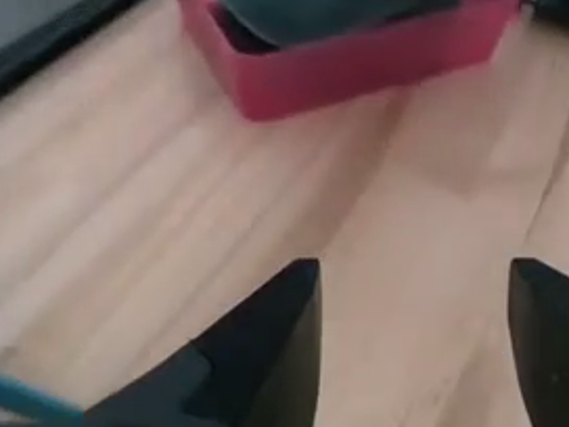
Q1. What's the depth of the red bin at <373, 57> in this frame? In millimeters, please. Roughly is fine.
A1. About 516 millimetres.

Q2. Estimate how far from the lens the surface at <183, 321> is. In millimeters, please. Roughly is fine.
A2. About 403 millimetres.

Q3. Tell me how far into the scene the surface at <549, 384> sits, measured from the camera. In millimeters, please. Roughly is fine.
A3. About 86 millimetres.

Q4. Which one is deeper in the image, the surface at <289, 88> or the surface at <308, 363>?
A4. The surface at <289, 88>.

Q5. Measure the red bin at <373, 57> to the surface at <501, 193>, straight line. In millimeters, please. Roughly is fine.
A5. About 144 millimetres.

Q6. What depth would a depth sensor at the camera report for the surface at <501, 193>? In millimeters, please. Roughly is fine.
A6. About 473 millimetres.

